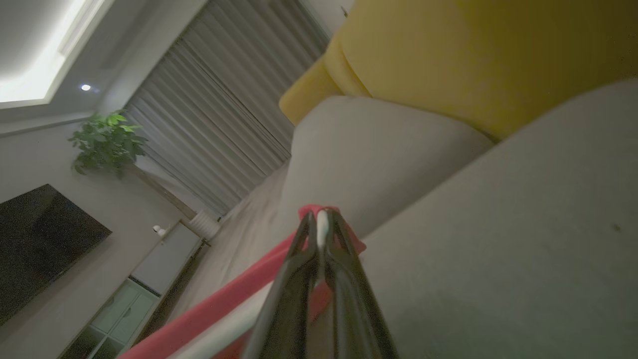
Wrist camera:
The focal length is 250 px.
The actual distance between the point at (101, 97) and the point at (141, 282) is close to 2.82 m.
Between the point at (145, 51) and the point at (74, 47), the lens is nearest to the point at (74, 47).
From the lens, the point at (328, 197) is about 0.57 m away.
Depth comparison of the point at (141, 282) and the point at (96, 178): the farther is the point at (96, 178).
